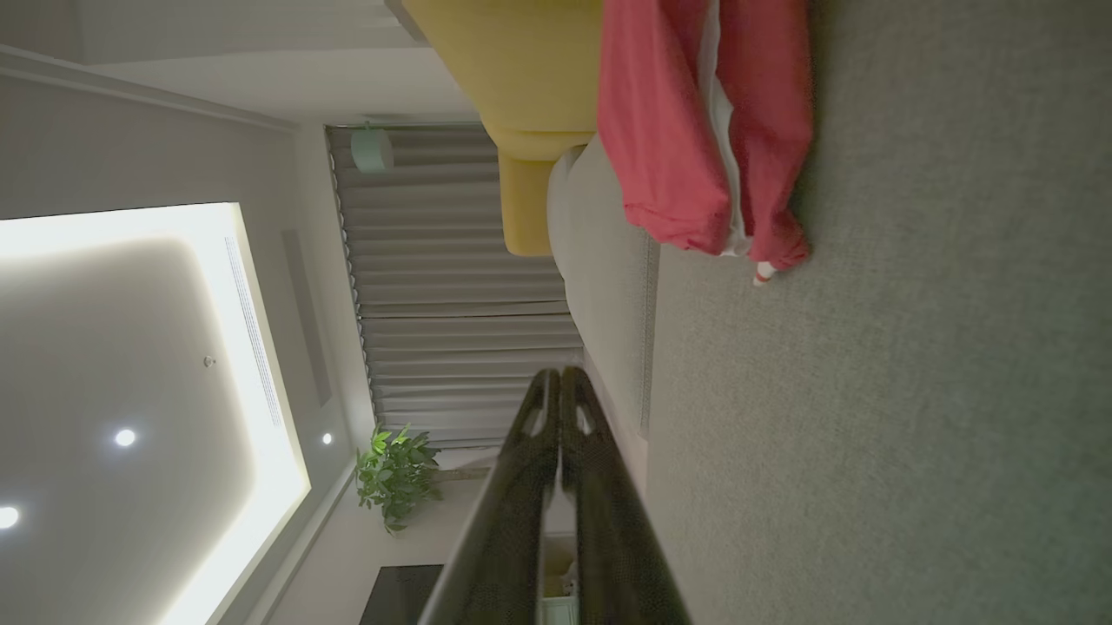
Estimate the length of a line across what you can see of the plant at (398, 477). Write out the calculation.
True size ≈ 74.4 cm
Endpoints: (397, 435), (400, 530)
Size in pixels = √((400 − 397)² + (530 − 435)²) = 95 px
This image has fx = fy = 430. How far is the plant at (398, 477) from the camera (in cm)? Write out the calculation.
Depth = focal length × true size ÷ size in pixels = 430 × 74.4 ÷ 95 = 336.8 cm
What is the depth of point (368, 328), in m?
3.86
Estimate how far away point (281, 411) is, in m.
3.22
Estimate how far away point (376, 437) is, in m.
3.63
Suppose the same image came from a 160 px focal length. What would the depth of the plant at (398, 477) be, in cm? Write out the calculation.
Depth = focal length × true size ÷ size in pixels = 160 × 74.4 ÷ 95 = 125.3 cm
